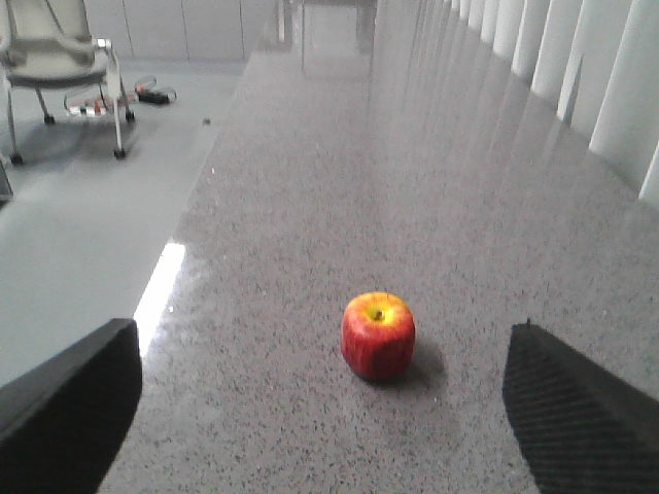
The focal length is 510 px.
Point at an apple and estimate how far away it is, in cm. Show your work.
Location: (378, 321)
Edge pixels: (377, 292), (377, 379)
Size in the image = 379 - 292 = 87 px
Actual size ≈ 7.5 cm
Distance from the camera = focal length * actual size / size in the image = 510 * 7.5 / 87 = 44.0 cm
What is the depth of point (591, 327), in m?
0.528
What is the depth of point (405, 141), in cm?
91.1
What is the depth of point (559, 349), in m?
0.103
